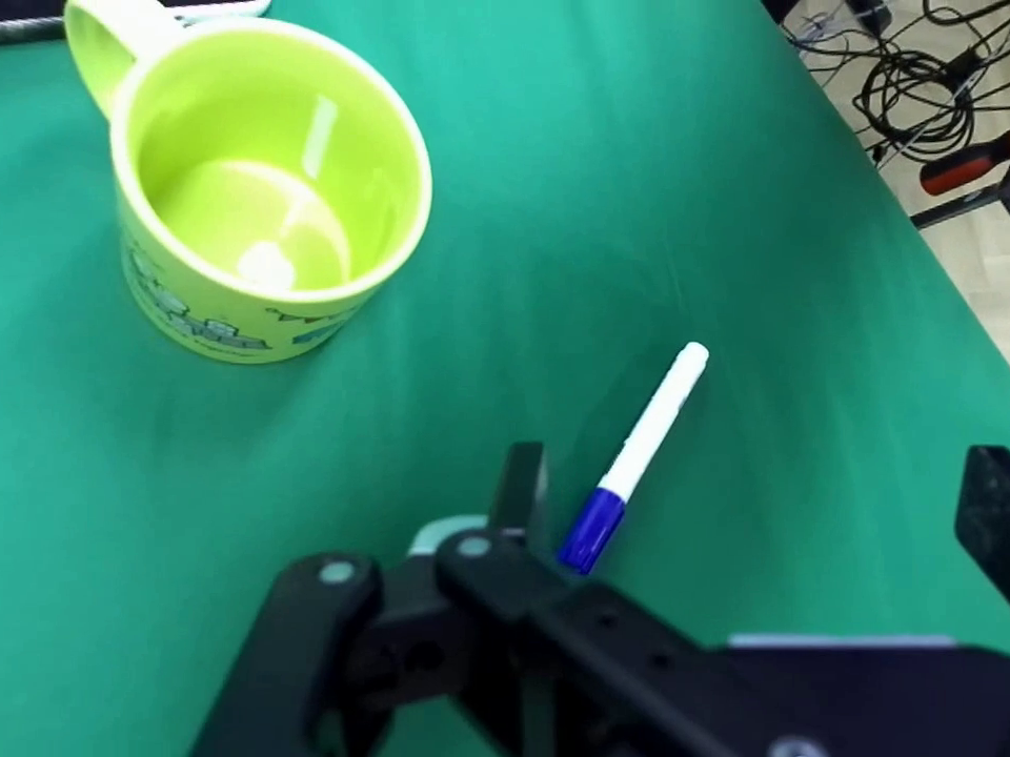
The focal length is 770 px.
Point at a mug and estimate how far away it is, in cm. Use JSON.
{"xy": [265, 138], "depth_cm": 28.1}
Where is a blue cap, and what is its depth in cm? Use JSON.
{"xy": [602, 513], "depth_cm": 34.0}
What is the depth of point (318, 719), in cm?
8.2
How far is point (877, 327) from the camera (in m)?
0.488
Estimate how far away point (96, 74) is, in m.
0.245
